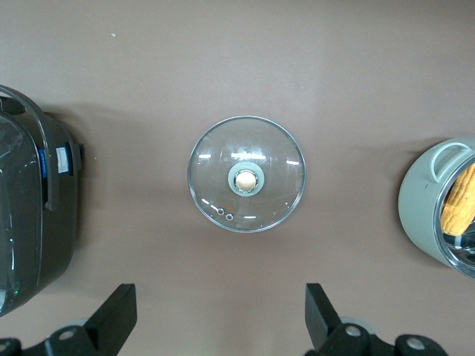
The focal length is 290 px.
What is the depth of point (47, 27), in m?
0.55
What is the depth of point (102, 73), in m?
0.56
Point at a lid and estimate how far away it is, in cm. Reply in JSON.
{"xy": [246, 168], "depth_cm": 55.2}
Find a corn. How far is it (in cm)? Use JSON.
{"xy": [457, 215], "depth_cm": 50.2}
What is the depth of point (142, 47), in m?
0.55
